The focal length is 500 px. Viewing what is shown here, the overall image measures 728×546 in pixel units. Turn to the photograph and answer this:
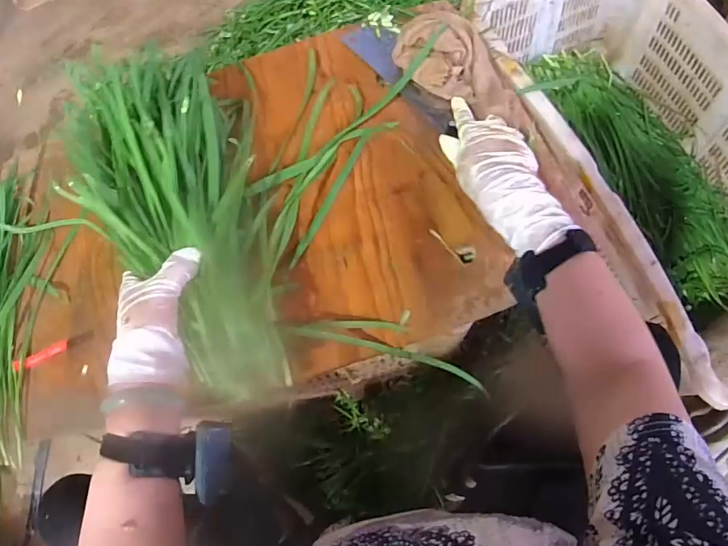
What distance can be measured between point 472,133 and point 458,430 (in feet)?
1.498

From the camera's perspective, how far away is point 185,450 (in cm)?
36.4

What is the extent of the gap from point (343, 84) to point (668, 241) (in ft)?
2.248

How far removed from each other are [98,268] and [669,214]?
3.141 ft

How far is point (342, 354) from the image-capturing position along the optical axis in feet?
1.579

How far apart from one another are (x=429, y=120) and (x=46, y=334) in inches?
19.88

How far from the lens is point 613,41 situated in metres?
0.885

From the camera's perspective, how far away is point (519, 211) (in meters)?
0.416

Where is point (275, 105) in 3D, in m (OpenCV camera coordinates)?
(-0.102, -0.199, 0.560)

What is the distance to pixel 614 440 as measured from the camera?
0.284 metres

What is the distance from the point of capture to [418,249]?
1.666ft

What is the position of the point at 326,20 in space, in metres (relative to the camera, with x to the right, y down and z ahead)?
(-0.060, -0.520, 0.938)

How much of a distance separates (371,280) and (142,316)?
8.91 inches

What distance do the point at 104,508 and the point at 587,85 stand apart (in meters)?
0.996

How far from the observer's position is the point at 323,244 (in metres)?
0.513

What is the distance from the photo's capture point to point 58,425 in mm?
460

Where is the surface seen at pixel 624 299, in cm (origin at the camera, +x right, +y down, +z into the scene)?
(21.0, 2.6, 36.0)

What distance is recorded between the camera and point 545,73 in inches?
33.71
